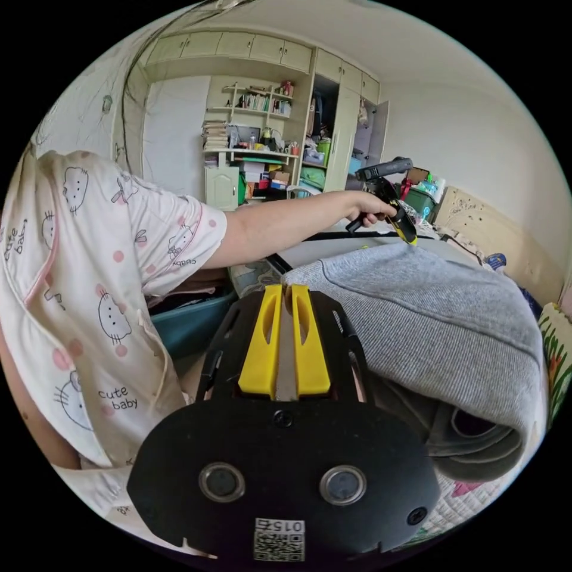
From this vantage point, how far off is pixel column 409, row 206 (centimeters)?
I'd estimate 231.4 cm.

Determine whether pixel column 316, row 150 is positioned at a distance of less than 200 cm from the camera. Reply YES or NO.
NO

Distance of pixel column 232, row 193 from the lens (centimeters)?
Around 293.6 cm.

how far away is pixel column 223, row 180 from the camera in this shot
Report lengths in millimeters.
Pixel column 223, row 180 sits about 2679 mm away.

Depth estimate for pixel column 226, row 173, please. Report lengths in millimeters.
Pixel column 226, row 173 sits about 2615 mm away.

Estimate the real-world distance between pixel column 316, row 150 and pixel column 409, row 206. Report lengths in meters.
That's roughly 2.323 m.

